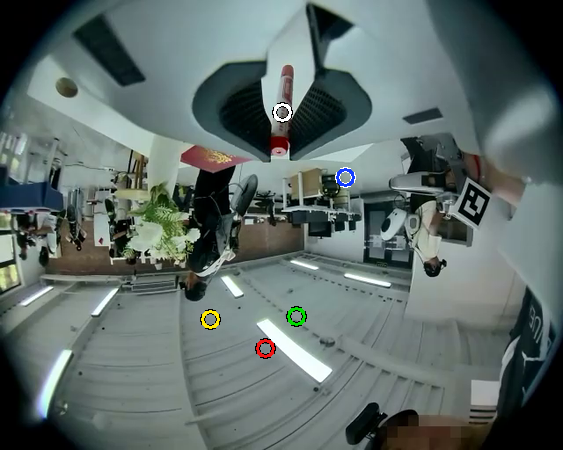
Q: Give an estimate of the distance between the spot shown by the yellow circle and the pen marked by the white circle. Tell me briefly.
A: ~3.20 m
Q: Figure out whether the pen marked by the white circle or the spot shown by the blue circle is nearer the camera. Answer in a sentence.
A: That would be the pen marked by the white circle.
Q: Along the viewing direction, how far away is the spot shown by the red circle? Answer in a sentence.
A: I'd say 1.59 m.
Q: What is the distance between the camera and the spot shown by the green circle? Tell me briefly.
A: Looks like 2.24 m.
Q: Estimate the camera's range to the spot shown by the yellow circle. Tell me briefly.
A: Close to 2.17 m.
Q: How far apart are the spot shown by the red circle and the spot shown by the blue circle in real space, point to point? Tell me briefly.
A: Roughly 3.63 m in a straight line.
